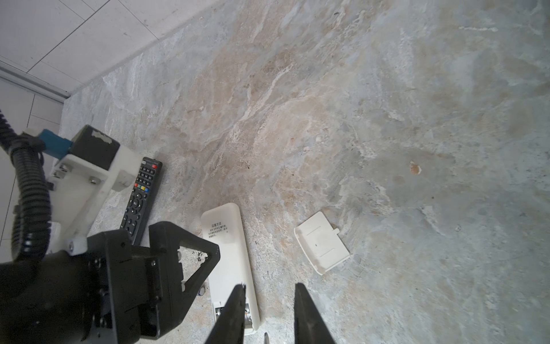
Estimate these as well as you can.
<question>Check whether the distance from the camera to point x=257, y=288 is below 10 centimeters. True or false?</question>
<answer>false</answer>
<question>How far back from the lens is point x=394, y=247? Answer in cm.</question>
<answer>about 17.2 centimeters</answer>
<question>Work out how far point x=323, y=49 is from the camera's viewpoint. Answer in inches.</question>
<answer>about 9.2 inches</answer>
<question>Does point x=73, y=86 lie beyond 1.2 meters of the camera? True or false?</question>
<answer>false</answer>
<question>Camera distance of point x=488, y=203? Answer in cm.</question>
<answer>about 15.1 centimeters</answer>
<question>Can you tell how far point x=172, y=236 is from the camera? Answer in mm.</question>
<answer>about 141 millimeters</answer>
